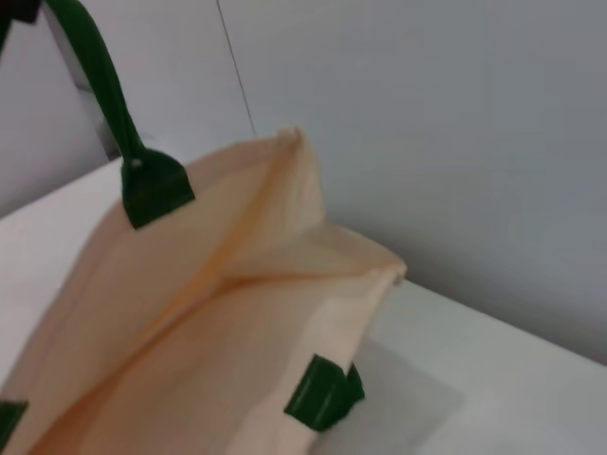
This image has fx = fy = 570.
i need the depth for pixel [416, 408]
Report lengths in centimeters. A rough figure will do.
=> 40 centimeters
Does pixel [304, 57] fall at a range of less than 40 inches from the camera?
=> yes
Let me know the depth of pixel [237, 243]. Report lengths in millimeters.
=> 423 millimeters
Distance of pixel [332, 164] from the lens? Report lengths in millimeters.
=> 553 millimeters
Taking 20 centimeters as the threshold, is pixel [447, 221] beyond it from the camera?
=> yes
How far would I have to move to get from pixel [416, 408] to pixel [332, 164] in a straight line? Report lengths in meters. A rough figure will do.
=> 0.25 meters
